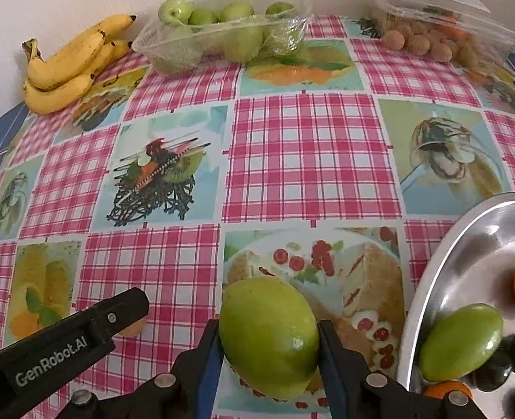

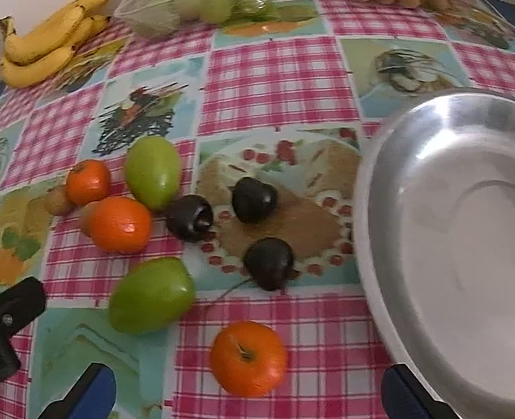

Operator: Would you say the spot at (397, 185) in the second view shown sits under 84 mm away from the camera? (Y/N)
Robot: N
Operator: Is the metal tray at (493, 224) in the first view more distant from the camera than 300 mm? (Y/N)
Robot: N
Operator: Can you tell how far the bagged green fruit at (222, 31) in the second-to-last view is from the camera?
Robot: Roughly 229 mm from the viewpoint.
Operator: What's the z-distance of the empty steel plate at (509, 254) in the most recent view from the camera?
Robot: About 159 mm.
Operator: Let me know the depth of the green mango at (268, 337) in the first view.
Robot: The depth is 88 mm.
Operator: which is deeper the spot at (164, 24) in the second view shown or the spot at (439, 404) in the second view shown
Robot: The spot at (164, 24) in the second view shown, I'd say.
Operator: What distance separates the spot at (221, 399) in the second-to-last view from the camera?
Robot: About 138 mm from the camera.
